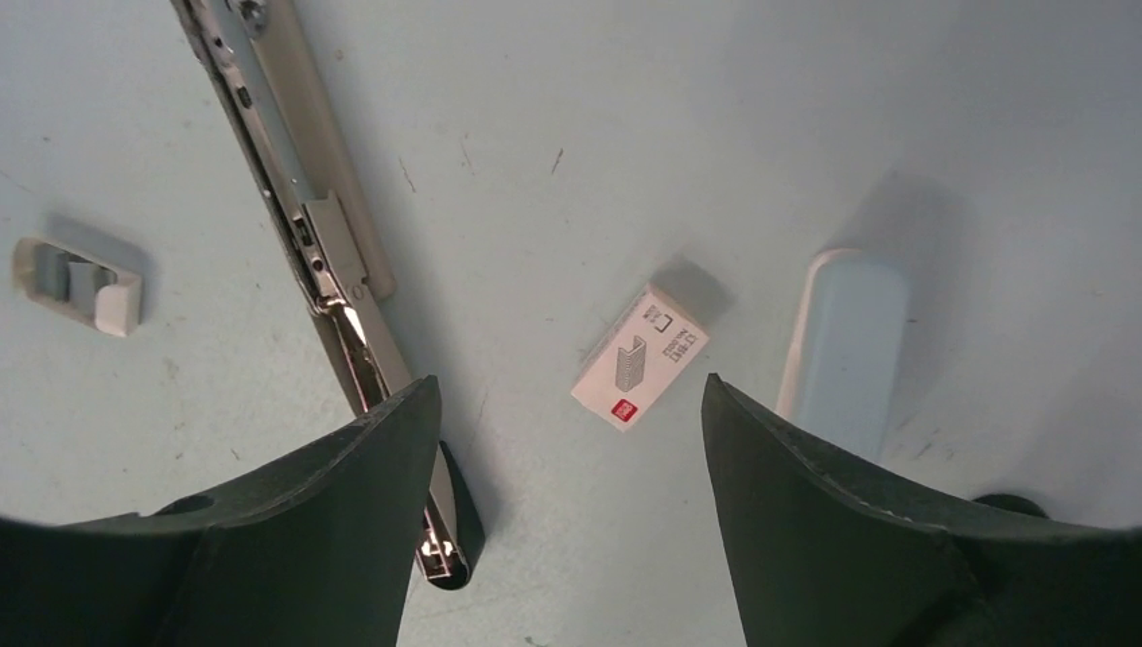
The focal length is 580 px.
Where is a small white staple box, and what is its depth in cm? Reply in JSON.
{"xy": [656, 337], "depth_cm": 22.6}
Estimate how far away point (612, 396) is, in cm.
23.6
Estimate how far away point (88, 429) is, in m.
0.328
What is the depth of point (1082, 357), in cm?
21.3
